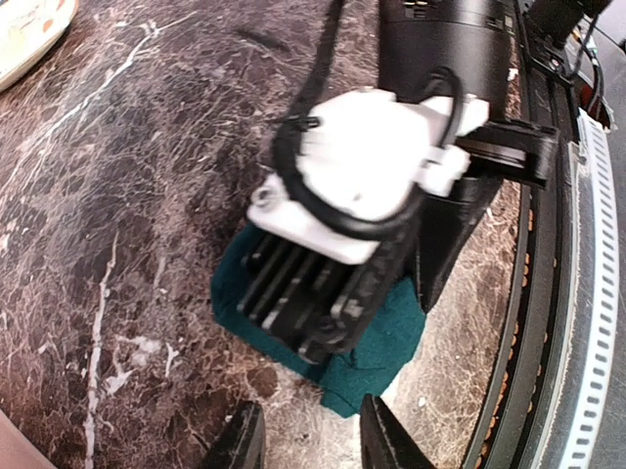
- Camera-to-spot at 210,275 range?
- 17.8 centimeters
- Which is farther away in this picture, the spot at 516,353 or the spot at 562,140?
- the spot at 562,140
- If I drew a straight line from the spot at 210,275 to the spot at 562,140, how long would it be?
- 32.4 centimeters
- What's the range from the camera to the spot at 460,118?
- 8.3 centimeters
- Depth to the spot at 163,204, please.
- 18.9 centimeters
